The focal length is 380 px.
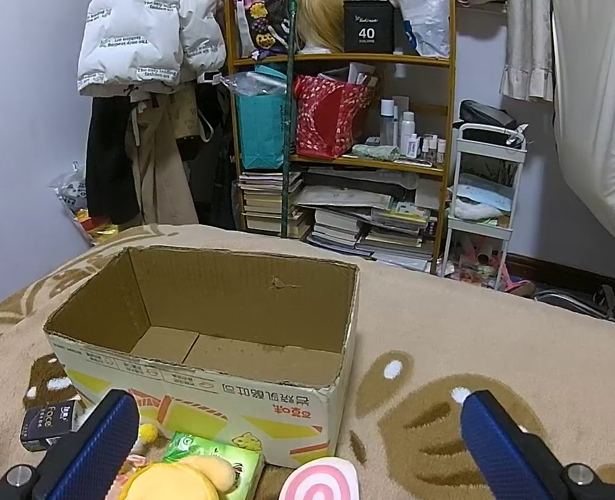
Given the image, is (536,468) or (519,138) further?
(519,138)

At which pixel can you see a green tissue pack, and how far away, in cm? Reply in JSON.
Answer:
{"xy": [246, 483], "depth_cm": 23.7}

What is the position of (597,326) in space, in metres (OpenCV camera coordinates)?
(0.413, 0.097, 0.420)

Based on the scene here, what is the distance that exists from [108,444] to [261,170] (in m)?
1.201

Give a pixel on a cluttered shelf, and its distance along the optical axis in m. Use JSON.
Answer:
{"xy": [345, 137], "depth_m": 1.140}

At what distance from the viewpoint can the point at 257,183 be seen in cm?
124.0

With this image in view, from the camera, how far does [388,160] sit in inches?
43.92

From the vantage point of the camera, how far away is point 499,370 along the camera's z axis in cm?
35.9

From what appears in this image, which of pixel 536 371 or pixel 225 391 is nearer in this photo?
pixel 225 391

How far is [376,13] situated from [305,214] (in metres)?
0.702

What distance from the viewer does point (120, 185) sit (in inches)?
46.16

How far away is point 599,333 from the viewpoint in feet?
1.334

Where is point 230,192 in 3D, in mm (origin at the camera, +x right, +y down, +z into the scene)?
(-282, -211, 1375)

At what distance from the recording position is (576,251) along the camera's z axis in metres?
1.193

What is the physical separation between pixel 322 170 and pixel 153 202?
608 millimetres

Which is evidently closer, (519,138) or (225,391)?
(225,391)

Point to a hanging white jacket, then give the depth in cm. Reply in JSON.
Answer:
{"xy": [146, 31], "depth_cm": 84.6}

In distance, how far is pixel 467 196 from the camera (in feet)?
3.412

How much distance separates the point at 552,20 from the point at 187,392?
122.0 centimetres

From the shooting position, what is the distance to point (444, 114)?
116.2 centimetres
